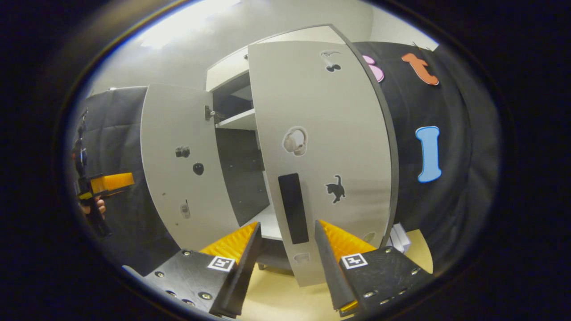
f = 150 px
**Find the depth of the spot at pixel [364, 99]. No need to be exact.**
21 cm

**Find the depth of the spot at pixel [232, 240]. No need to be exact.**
10 cm

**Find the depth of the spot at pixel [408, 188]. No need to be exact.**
53 cm

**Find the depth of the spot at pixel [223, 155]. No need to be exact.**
50 cm

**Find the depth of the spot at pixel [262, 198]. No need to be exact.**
70 cm

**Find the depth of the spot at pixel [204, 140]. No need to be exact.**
42 cm

